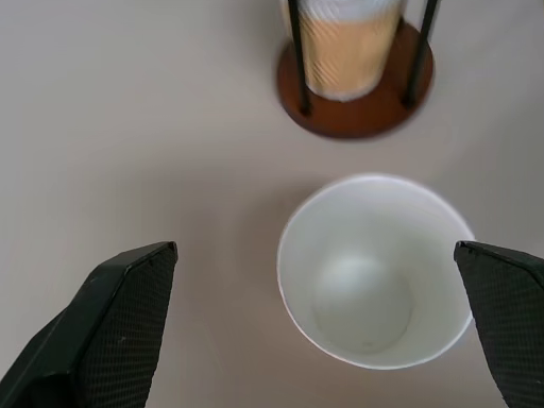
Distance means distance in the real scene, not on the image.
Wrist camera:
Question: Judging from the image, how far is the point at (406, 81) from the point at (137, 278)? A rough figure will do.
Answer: Estimated: 240 mm.

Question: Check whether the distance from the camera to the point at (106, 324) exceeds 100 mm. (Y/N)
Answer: N

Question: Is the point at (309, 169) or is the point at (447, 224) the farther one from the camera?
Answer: The point at (309, 169) is the more distant one.

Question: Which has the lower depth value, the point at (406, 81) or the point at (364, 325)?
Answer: The point at (364, 325) is in front.

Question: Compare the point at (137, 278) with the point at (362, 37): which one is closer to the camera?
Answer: The nearer one is the point at (137, 278).

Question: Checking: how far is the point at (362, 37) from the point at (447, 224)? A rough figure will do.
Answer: 109 mm or so.

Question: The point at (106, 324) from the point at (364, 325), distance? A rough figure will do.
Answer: Looks like 184 mm.

